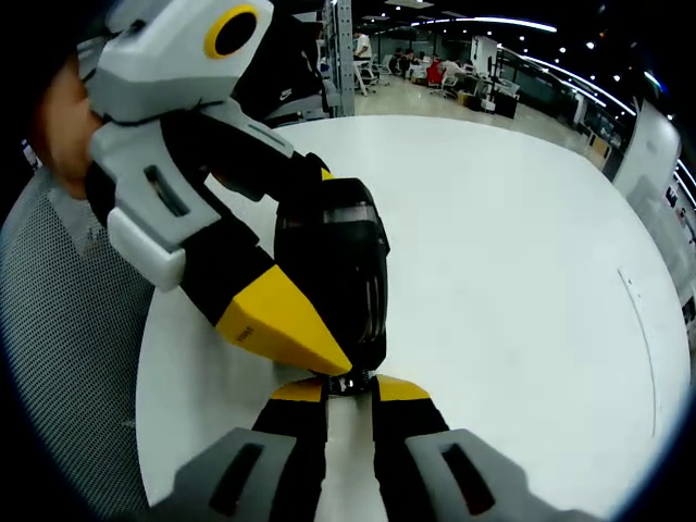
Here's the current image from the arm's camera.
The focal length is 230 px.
(1) Could you estimate how far the surface at (539, 232) is from the camera, in m?
Solution: The camera is 0.191 m from the surface at (539, 232).
(2) Seen from the camera, which is farther off, the surface at (431, 251) or the surface at (356, 389)?
Solution: My answer is the surface at (431, 251).
(3) Would you say the surface at (465, 346) or the surface at (494, 240) is farther from the camera?
Solution: It's the surface at (494, 240).
(4) Seen from the camera, which is farther off, the surface at (216, 332) or the surface at (220, 414)?
Solution: It would be the surface at (216, 332).
(5) Let me check the distance from the surface at (216, 332) to the surface at (431, 251). In m, please.
Solution: My estimate is 0.177 m.
